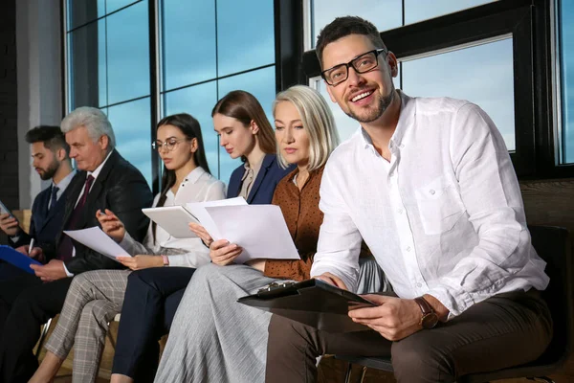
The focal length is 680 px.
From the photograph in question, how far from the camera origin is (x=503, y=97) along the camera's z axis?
8.20ft

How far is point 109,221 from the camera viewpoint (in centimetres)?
284

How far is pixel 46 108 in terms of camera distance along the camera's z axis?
516 cm

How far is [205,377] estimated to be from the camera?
2.15 meters

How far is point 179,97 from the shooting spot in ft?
14.0

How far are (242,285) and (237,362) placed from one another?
24cm

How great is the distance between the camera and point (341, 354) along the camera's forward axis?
1656mm

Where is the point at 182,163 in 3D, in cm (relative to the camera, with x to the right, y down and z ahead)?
(-49, -13, 317)

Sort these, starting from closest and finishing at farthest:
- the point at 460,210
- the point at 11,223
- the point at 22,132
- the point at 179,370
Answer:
the point at 460,210 < the point at 179,370 < the point at 11,223 < the point at 22,132

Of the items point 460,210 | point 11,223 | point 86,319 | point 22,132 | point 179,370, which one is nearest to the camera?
point 460,210

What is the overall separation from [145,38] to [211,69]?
0.73m

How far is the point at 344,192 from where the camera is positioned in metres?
1.81

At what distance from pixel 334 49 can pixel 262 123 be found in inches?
45.5

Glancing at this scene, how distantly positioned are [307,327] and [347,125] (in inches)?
65.6

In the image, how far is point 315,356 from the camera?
5.35 feet

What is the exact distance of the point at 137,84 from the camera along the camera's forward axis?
4.61 meters

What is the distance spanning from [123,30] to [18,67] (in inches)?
41.1

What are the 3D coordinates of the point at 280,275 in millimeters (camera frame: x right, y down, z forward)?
(-21, 278, 2244)

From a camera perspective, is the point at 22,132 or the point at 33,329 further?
the point at 22,132

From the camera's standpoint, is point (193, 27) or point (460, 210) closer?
point (460, 210)

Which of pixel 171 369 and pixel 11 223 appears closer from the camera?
pixel 171 369

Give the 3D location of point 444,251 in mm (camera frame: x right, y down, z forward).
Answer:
(378, 143, 1621)

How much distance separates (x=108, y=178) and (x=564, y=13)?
2.14 m
